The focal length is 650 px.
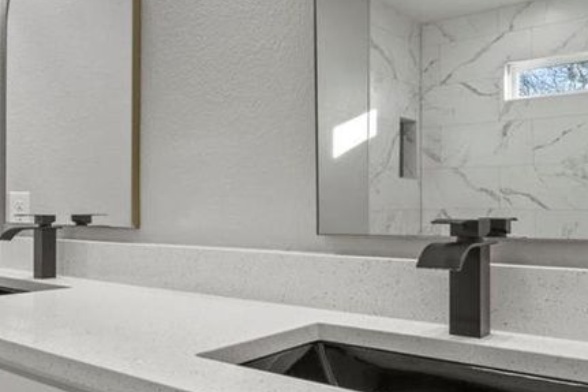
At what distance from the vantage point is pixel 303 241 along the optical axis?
52.8 inches

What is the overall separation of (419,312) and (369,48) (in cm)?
48

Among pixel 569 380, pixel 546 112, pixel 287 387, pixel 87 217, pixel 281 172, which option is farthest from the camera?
pixel 87 217

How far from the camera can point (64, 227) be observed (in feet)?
5.37

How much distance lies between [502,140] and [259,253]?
19.7 inches

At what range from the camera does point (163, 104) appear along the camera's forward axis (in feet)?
5.14

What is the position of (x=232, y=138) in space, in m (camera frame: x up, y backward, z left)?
(0.13, -1.45, 0.14)

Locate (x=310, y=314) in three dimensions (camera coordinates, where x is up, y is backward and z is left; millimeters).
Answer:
(-210, -1187, -24)

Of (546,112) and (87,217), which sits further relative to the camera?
(87,217)

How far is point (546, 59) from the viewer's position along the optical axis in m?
1.09

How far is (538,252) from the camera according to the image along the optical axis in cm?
110

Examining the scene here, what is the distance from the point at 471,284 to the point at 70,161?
116cm

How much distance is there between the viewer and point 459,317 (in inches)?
40.1

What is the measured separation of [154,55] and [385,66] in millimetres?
633

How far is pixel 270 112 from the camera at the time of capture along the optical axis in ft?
4.55

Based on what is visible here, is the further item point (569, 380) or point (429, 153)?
point (429, 153)

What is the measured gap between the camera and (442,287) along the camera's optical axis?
1118mm

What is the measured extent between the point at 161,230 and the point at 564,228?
88 cm

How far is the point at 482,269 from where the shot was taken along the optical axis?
1.01 m

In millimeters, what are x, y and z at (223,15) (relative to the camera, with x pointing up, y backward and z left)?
(410, -1459, 164)

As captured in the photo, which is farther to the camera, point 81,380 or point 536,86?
point 536,86

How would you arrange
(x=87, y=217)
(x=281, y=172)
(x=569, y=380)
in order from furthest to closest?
(x=87, y=217) > (x=281, y=172) > (x=569, y=380)

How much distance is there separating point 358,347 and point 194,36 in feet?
2.70
